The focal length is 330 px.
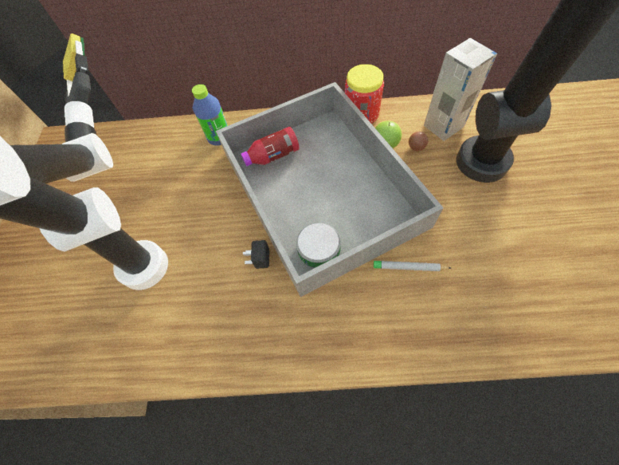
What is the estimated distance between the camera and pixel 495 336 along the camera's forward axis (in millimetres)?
568

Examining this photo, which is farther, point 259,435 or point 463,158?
point 259,435

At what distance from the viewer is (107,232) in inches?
19.68

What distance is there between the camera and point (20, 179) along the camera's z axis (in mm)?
334

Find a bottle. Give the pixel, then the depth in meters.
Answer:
(208, 113), 0.732 meters

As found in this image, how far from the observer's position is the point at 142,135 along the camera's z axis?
0.848 m

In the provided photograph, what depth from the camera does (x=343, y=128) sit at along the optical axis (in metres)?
0.811

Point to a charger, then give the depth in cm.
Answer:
[258,254], 62.1 cm

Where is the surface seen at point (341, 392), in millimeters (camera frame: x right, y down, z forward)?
(119, 598, 1249)

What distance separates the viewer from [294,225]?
69.4 cm

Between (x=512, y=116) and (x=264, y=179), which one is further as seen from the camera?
(x=264, y=179)

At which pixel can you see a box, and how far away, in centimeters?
(458, 87), 66.1 centimeters

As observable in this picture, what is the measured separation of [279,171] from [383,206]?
0.248m

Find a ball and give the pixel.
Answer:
(418,141)

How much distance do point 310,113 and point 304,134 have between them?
0.174 ft

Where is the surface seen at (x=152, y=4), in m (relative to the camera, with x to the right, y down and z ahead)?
(-0.443, -0.643, 0.950)

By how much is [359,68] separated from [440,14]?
48.4cm

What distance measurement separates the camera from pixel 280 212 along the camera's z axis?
71.1cm

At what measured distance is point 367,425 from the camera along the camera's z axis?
3.916 ft

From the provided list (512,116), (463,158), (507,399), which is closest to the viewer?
(512,116)

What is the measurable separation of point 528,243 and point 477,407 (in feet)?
2.756
